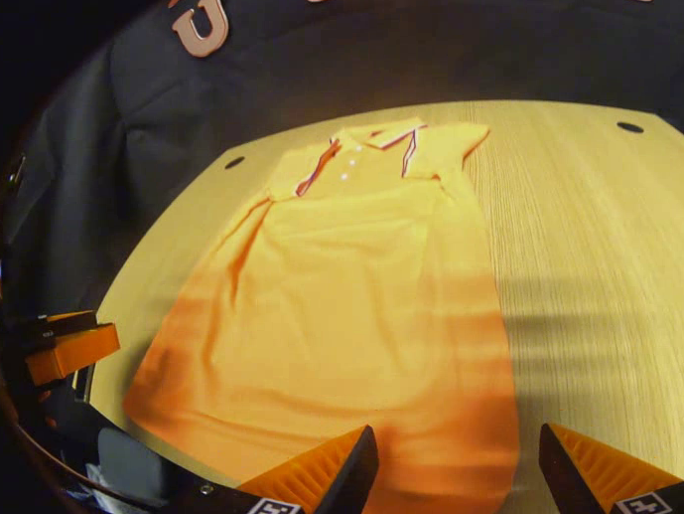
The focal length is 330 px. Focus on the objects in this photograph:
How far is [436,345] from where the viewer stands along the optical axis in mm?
192

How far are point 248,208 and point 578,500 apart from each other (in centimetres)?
45.3

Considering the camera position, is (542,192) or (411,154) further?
(411,154)

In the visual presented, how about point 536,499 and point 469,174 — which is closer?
point 536,499

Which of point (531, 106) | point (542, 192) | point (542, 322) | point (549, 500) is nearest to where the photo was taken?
point (549, 500)

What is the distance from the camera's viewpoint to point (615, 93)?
1.298ft

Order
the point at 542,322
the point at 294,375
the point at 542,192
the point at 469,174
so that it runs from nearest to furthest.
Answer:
1. the point at 542,322
2. the point at 294,375
3. the point at 542,192
4. the point at 469,174

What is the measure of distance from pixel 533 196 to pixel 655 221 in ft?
0.443

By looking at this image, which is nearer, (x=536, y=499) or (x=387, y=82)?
(x=536, y=499)

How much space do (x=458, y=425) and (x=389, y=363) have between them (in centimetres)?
6.4

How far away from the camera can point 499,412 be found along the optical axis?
5.68 inches

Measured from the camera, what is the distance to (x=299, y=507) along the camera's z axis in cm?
6.7

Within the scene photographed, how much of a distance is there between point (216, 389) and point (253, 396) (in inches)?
1.65

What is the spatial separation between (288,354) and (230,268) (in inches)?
5.78

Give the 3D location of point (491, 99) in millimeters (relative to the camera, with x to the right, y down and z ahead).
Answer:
(270, -385, 540)

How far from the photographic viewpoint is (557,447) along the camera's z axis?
85mm

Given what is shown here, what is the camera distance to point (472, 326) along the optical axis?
193 millimetres

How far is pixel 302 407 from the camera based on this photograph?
0.191m

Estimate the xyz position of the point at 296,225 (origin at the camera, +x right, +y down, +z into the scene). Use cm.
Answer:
(-5.3, -4.1, 35.8)

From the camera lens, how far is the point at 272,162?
22.88 inches

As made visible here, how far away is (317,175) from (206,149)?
1.917ft

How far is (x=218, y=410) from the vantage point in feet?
0.697

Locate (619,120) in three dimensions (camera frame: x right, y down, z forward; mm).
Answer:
(469, -326, 376)
